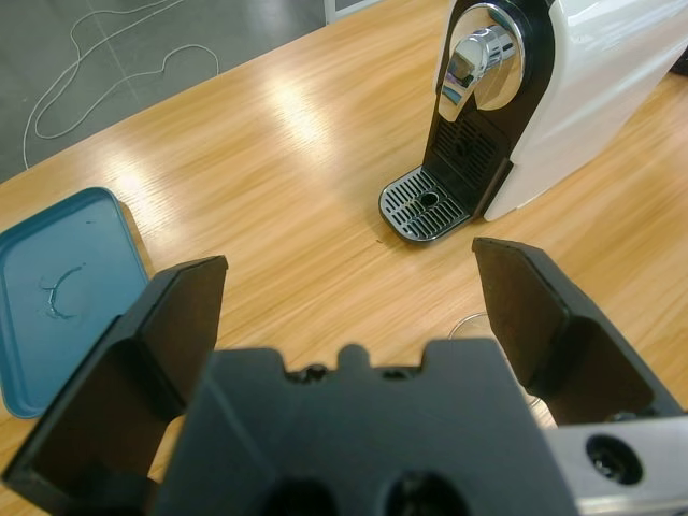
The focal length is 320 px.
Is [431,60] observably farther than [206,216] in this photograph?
Yes

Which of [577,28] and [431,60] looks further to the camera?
[431,60]

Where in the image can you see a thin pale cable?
[79, 61]

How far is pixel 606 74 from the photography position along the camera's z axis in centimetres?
21.3

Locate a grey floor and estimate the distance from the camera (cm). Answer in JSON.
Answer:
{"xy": [130, 55], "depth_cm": 170.8}

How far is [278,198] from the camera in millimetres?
390

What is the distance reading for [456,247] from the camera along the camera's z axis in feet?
1.16

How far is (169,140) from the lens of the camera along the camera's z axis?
434 mm

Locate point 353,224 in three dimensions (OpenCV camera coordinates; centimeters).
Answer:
(0.2, -6.4, 37.2)

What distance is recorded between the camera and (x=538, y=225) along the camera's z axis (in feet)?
1.17

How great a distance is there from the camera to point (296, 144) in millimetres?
421

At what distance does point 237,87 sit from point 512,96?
40.6 cm

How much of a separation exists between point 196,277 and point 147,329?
0.087 feet

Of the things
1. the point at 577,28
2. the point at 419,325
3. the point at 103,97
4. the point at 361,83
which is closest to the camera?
the point at 577,28

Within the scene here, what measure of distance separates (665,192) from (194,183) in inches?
22.41

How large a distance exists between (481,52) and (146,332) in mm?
234

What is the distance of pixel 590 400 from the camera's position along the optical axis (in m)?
0.07

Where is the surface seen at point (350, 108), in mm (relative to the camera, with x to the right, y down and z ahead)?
(0, -236, 440)

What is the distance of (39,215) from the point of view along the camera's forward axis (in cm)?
38.4
